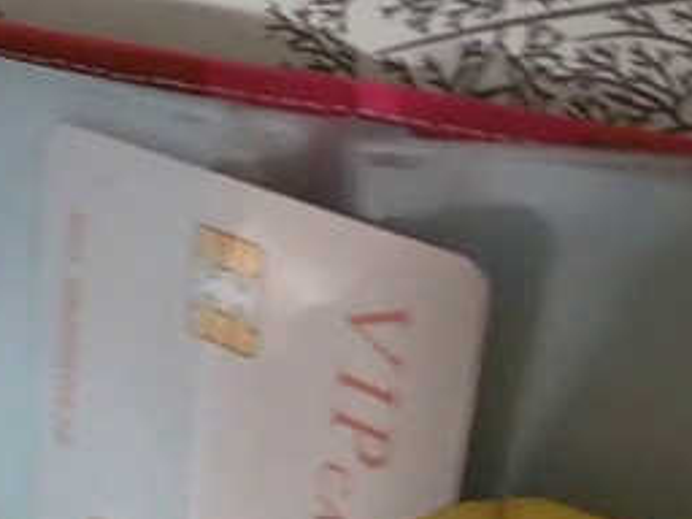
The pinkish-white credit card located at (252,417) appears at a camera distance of 0.111 m.
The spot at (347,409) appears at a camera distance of 0.104 m.
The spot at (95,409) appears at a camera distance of 0.123 m.
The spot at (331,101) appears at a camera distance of 0.107 m.
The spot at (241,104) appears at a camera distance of 0.110 m.
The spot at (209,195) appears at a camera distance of 0.109 m.
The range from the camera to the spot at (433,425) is 0.099 m.
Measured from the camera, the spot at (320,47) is 0.108 m away.
